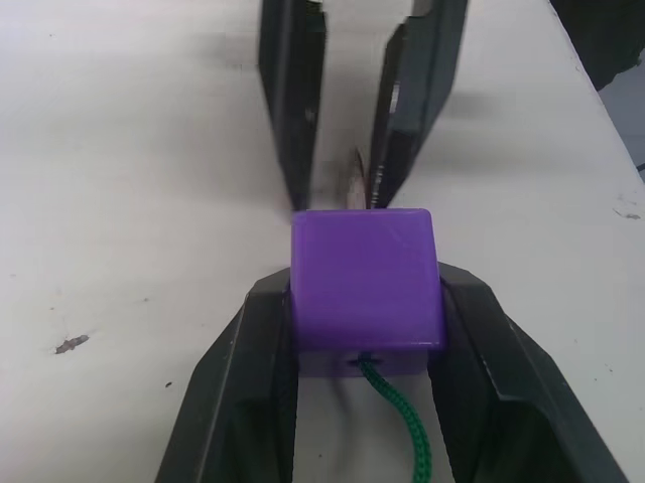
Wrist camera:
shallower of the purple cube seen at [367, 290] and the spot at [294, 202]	purple cube seen at [367, 290]
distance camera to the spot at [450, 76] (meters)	0.094
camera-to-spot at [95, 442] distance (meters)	0.084
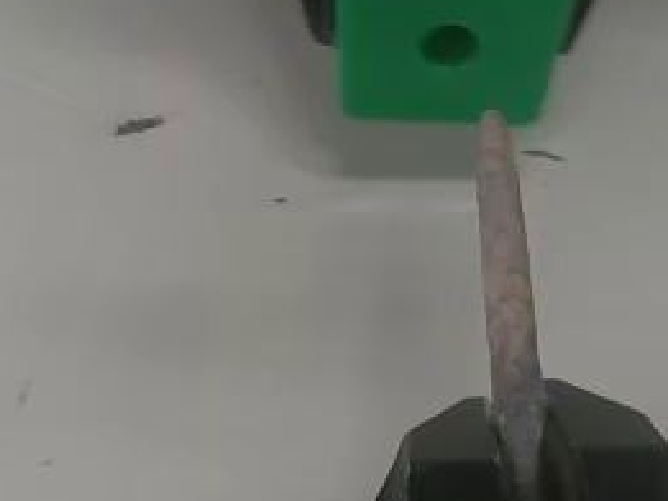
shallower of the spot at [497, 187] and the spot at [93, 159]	spot at [497, 187]
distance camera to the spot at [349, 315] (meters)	0.132
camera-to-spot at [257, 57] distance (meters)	0.154
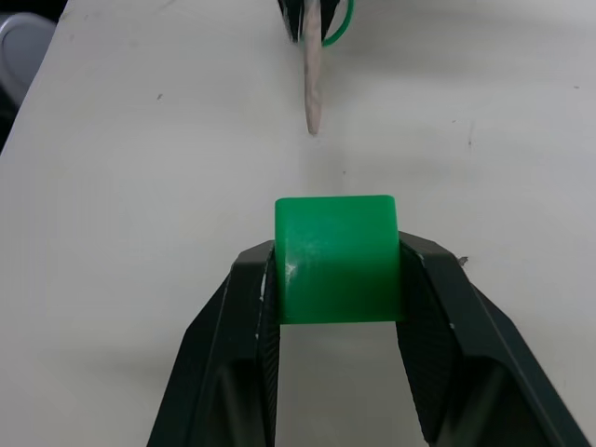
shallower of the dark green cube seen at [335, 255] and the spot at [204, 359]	spot at [204, 359]
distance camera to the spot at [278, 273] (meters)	0.081
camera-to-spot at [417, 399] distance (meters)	0.073
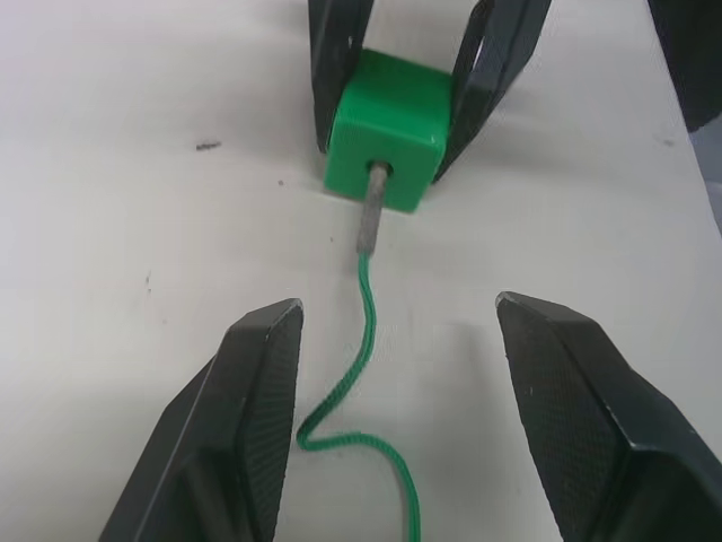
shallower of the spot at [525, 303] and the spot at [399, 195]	spot at [525, 303]
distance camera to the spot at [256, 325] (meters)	0.077
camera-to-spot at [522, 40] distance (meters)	0.103
